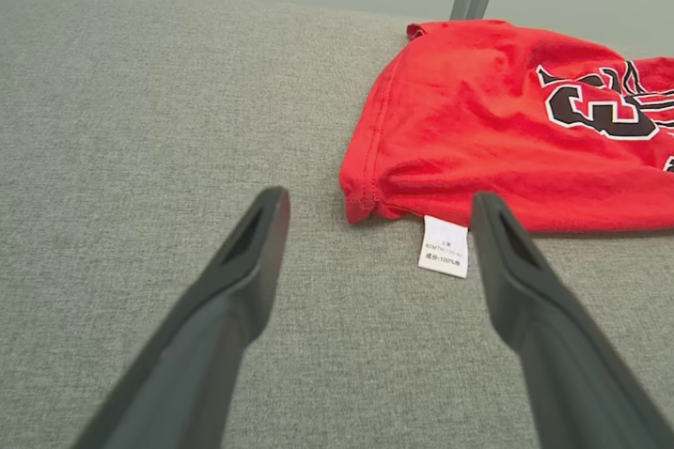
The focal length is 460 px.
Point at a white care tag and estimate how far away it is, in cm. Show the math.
Pixel: (444, 246)
Opposite edges: (441, 273), (448, 221)
Span in the image = sqrt((448 - 441)^2 + (273 - 221)^2) = 52 px
True span: about 2.8 cm
Depth = focal length * true span / span in the image = 460 * 2.8 / 52 = 24.8 cm
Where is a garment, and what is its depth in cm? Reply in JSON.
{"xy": [656, 143], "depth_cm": 30.9}
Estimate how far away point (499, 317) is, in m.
0.08
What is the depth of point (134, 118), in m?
0.27
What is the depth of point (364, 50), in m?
0.38
